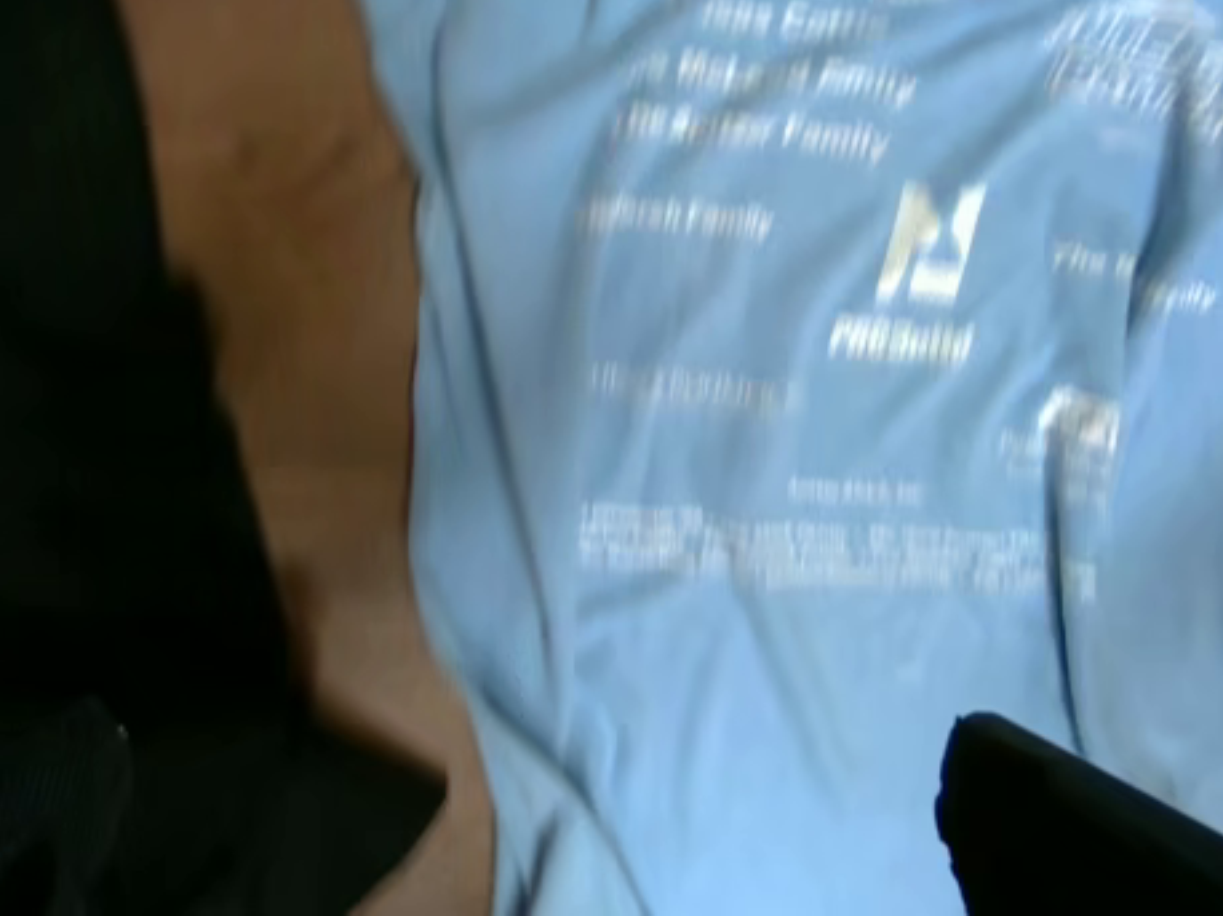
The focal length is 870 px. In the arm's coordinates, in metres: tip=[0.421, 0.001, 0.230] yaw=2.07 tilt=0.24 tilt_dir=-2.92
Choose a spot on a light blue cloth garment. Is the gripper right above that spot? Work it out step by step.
Light blue cloth garment: pixel (895, 458)
Where the gripper would land: (489, 388)
Error right in the picture ≈ 0.159 m
Error up in the picture ≈ -0.028 m
Picture right, in the arm's axes = (cos(yaw), sin(yaw)) = (cos(2.07), sin(2.07)) = (-0.479, 0.878)
Picture up, in the arm's axes = (-sin(yaw), cos(yaw)) = (-0.878, -0.479)
Move = error right * picture right + error up * picture up = 0.159 * (-0.479, 0.878) + (-0.028) * (-0.878, -0.479) = (-0.052, 0.153) m
Target = tip + move = (0.421, 0.001) + (-0.052, 0.153) = (0.369, 0.154) m
Distance to move = sqrt((-0.052)^2 + 0.153^2) = 0.162 m
Lined up (within 0.02 m)? 0.162 >= 0.02, so no
